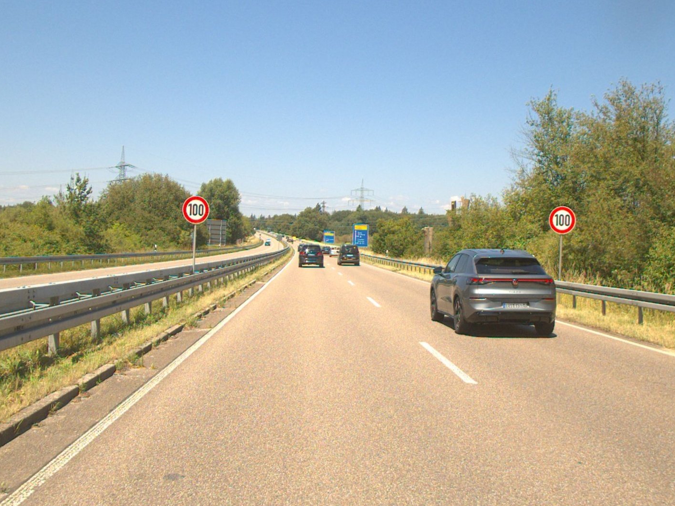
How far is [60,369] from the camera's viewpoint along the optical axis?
840 cm

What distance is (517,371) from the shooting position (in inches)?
385

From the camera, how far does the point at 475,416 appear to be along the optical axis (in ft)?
23.3

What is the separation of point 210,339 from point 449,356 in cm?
407

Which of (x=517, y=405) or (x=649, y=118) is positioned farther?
(x=649, y=118)

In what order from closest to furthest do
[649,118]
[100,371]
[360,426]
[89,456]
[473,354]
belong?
[89,456]
[360,426]
[100,371]
[473,354]
[649,118]

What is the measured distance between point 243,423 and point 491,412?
7.60 ft

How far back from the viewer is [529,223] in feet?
127

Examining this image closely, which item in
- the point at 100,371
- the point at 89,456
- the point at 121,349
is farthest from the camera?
the point at 121,349

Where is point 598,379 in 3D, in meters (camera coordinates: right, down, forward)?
(3.11, 1.43, 9.25)

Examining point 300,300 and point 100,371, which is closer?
point 100,371

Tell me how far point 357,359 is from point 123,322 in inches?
199

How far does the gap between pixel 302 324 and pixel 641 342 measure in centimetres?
628

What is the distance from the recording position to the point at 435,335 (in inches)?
544

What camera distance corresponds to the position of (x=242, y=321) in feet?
52.4

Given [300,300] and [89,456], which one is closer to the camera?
[89,456]

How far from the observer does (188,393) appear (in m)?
8.19

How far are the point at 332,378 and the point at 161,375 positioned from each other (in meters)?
2.04

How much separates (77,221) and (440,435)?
177 feet

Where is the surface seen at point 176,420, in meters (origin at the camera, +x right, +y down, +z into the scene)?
(-1.42, 1.40, 6.81)

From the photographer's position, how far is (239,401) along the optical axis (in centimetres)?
772

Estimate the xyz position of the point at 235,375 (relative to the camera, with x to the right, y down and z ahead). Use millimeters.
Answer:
(-1216, 1392, 9232)

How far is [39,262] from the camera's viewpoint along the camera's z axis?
38279mm
